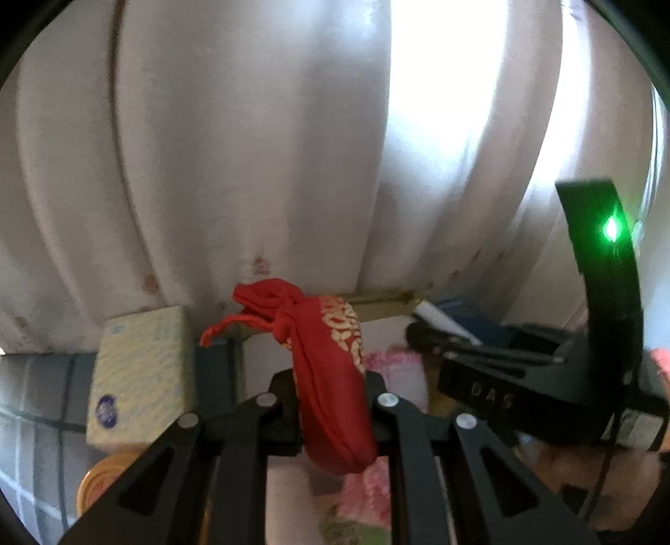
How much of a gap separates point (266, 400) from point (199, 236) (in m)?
0.15

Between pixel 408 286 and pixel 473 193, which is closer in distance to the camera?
pixel 473 193

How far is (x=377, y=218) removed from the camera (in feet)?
0.72

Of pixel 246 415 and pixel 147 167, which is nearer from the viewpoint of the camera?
pixel 246 415

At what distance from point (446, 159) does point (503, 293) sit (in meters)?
0.23

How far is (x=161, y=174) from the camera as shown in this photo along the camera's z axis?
13.6 cm

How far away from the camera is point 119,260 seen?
0.16m

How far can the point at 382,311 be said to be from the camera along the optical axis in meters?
0.28

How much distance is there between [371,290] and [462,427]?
0.22 metres

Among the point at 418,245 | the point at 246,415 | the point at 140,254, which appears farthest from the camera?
the point at 418,245

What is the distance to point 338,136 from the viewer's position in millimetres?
151

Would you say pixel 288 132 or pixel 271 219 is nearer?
pixel 288 132

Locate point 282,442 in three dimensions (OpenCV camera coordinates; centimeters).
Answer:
(-1.4, 4.8, 6.7)

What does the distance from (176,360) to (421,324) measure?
0.19 metres

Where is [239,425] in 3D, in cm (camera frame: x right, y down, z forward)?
(-2.7, 4.2, 6.5)

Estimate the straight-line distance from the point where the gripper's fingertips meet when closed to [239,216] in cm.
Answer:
12.1

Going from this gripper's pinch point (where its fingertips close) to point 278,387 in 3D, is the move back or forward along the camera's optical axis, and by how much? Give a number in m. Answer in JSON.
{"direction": "back", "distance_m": 0.039}

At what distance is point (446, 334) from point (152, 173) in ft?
0.74

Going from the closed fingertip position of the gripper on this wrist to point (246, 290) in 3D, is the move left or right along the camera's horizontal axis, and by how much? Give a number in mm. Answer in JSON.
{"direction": "left", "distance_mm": 50}

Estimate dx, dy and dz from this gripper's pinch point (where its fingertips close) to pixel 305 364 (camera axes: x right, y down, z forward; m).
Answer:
(-0.008, -0.007, -0.044)

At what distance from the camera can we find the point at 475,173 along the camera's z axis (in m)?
0.20

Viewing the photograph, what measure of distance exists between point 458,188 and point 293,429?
246mm

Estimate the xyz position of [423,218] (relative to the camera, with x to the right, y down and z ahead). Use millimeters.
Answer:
(93, -66, 233)

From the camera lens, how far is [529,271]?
0.807ft

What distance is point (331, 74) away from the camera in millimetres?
117

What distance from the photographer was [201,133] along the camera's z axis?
0.13m

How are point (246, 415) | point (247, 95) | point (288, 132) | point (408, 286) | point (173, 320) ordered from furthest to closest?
point (408, 286) → point (173, 320) → point (288, 132) → point (247, 95) → point (246, 415)
